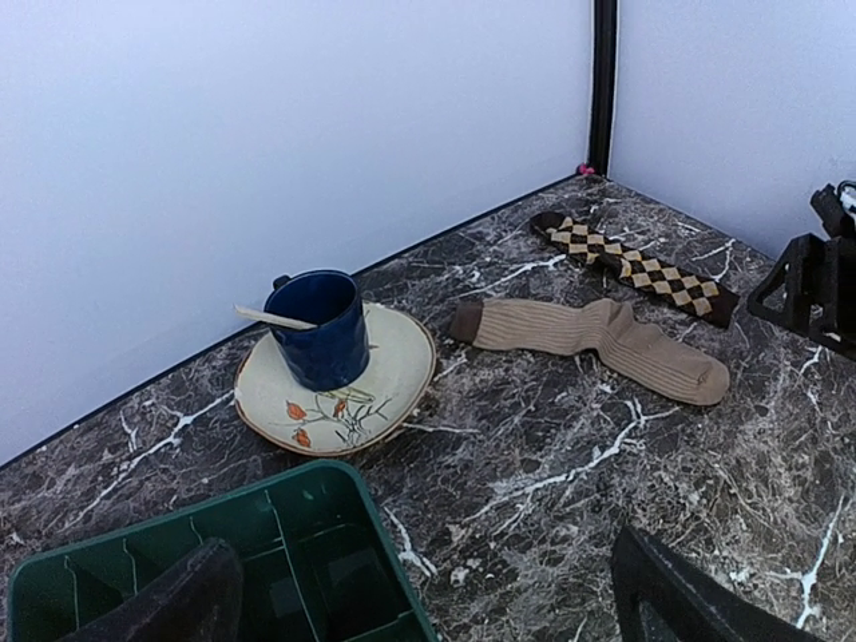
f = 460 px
Input: The arm nudges the tan sock near (637,351) directly toward the blue cup. In which image direction does the tan sock near (637,351) move, left or right?
Output: left
Input: If this camera image were flipped horizontally once, which side of the tan sock near (637,351) would the blue cup be on: right or left?
Output: right
